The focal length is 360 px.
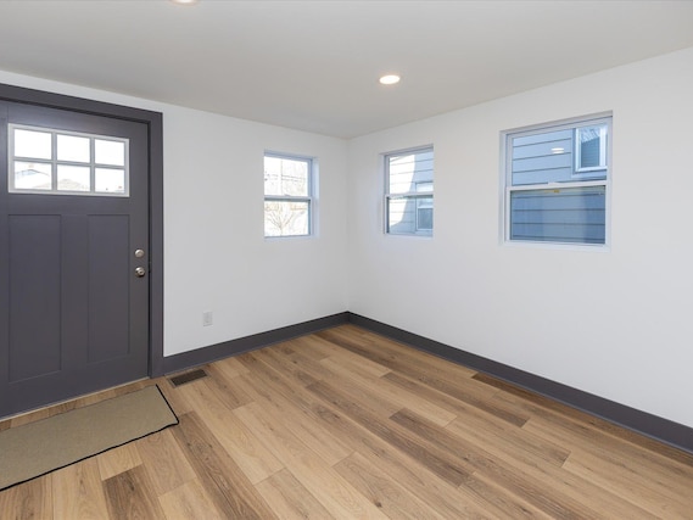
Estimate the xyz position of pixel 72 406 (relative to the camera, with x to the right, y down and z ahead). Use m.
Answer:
(-2.03, 1.08, 2.54)

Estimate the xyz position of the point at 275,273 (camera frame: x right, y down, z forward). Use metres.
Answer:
(-0.78, 0.15, 3.88)

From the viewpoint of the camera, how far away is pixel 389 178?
4.16 m

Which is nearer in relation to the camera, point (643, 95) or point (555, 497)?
point (555, 497)

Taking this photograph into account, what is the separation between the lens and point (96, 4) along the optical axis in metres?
1.61

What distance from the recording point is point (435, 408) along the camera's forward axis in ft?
8.69

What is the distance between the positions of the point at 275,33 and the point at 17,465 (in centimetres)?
278

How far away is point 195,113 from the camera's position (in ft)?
10.3

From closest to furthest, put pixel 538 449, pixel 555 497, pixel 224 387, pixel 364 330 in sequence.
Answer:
pixel 555 497
pixel 538 449
pixel 224 387
pixel 364 330

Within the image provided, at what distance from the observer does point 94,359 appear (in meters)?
2.73

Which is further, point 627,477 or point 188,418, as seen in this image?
point 188,418

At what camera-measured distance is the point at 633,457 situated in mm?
2158

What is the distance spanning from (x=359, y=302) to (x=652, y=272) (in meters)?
2.82

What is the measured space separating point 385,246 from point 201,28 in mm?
2782

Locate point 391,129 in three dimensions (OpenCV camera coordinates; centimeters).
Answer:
(49, -142, 391)

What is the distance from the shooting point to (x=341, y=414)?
8.34 feet

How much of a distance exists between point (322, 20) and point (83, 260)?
7.89 ft

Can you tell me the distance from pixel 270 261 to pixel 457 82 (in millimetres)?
2402

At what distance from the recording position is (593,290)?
8.48 ft

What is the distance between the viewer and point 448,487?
1.89 m

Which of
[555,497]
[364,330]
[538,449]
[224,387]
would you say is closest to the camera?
[555,497]

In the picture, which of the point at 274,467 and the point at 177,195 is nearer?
the point at 274,467

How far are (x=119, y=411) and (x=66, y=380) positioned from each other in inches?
21.4
